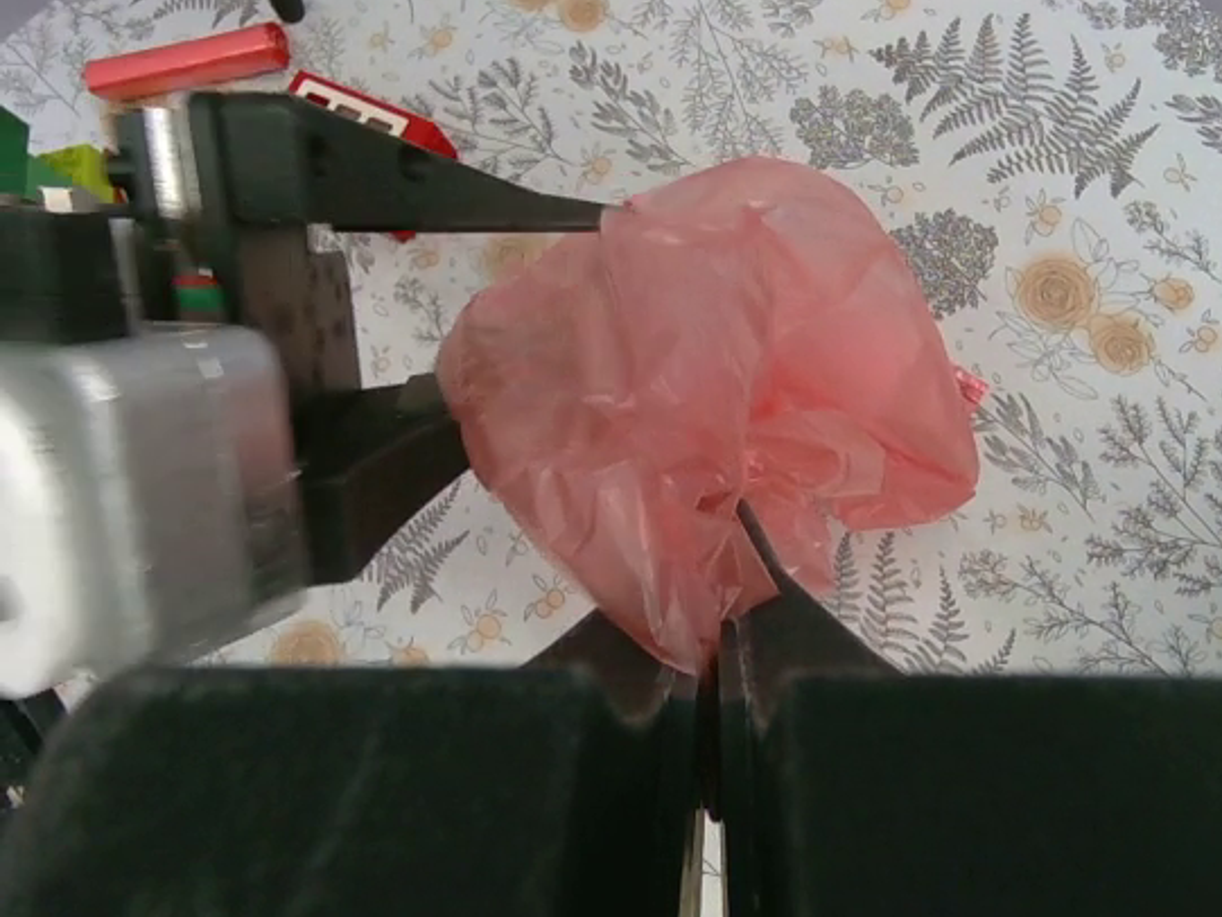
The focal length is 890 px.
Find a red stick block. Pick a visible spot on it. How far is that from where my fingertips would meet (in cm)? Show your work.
Where the fingertips would meet: pixel (715, 517), depth: about 14.9 cm
Red stick block: pixel (233, 55), depth: about 52.8 cm
Forward = object depth - fingertip depth = 52.8 - 14.9 = 37.9 cm
Right of the fingertips: about -29.3 cm
Down from the fingertips: about -22.8 cm
Total distance = sqrt(forward^2 + right^2 + down^2) = sqrt(37.9^2 + (-29.3)^2 + (-22.8)^2) = 53.1 cm
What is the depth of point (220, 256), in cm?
15.4
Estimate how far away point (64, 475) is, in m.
0.098
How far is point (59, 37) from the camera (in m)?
0.576
